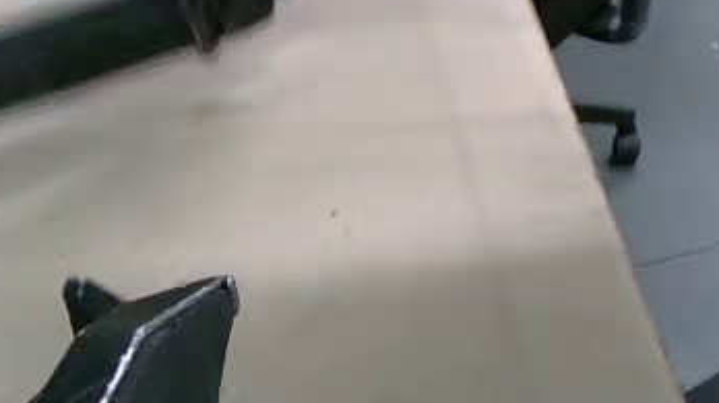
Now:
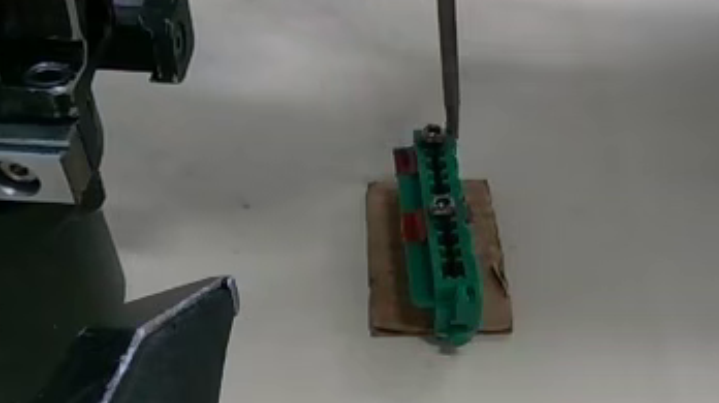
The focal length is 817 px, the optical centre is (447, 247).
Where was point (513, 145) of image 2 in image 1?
out of view
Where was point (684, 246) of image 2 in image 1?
out of view
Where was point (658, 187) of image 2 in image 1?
out of view
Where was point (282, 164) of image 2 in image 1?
out of view
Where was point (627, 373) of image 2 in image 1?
out of view
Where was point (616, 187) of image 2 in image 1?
out of view
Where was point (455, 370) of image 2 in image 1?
out of view
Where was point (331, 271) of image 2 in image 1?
out of view
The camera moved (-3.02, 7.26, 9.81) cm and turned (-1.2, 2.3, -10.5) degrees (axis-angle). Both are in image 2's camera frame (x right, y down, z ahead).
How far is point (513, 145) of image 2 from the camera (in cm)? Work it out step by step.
In image 1: out of view, so can't triangulate
Depth ≈ 19.3 cm
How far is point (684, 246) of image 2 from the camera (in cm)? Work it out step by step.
In image 1: out of view, so can't triangulate
Depth ≈ 17.7 cm
